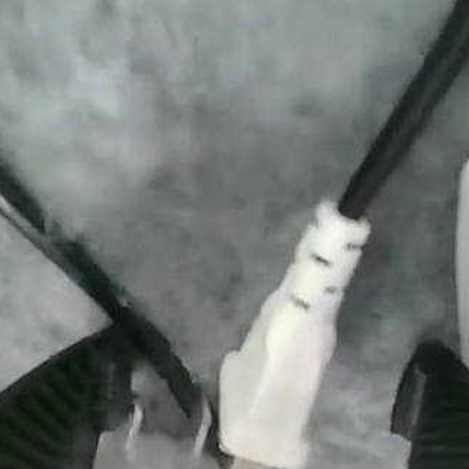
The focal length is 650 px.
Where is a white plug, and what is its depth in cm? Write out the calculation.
Pixel: (270, 379)
Edges: (243, 345), (325, 367)
Apparent size = sqrt((325 - 243)^2 + (367 - 345)^2) = 85 px
Actual size: about 1.4 cm
Depth = focal length * actual size / apparent size = 650 * 1.4 / 85 = 10.7 cm
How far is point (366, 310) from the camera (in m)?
0.116
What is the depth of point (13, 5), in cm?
9.0
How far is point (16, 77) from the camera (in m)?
0.095
